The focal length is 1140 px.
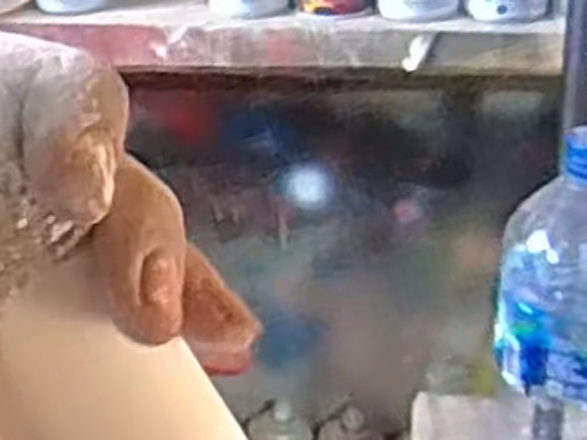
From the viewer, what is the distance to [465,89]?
98.5 centimetres

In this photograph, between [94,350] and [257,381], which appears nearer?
[94,350]

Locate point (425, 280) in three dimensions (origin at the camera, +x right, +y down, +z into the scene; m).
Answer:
(0.118, 0.055, 1.082)

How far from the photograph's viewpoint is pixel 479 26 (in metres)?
0.88

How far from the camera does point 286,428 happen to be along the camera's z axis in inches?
45.11

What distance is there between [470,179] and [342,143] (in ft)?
0.38

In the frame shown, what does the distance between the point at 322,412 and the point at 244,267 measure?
0.16m

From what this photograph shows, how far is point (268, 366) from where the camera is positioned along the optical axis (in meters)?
1.14

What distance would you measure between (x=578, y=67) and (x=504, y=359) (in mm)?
214

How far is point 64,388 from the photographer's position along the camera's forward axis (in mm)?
173

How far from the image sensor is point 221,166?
3.440 feet

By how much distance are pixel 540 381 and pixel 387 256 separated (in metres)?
0.42

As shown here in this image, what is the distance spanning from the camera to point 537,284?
0.69 m

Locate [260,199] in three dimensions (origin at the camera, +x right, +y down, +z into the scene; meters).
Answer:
(-0.032, -0.019, 1.059)

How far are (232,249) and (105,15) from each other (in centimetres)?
28.3

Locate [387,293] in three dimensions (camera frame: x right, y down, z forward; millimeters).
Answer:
(85, 68, 1093)

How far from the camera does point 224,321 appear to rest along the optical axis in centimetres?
17.5

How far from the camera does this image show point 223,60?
908mm

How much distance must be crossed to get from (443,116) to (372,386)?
0.29 metres
